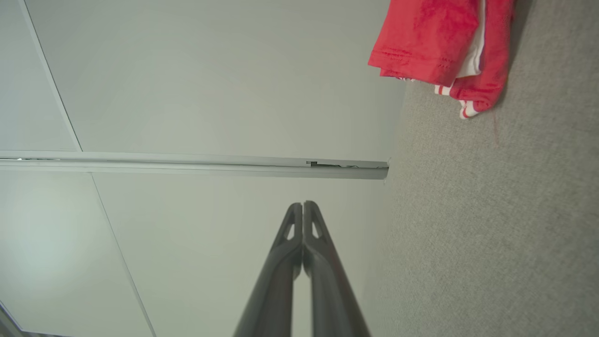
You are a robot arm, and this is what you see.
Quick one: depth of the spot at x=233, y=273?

approximately 0.954 m

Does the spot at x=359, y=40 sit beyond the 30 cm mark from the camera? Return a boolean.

true

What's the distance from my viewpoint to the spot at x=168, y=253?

approximately 0.928 m

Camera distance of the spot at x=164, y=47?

approximately 0.619 m

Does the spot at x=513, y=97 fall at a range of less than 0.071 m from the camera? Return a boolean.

false

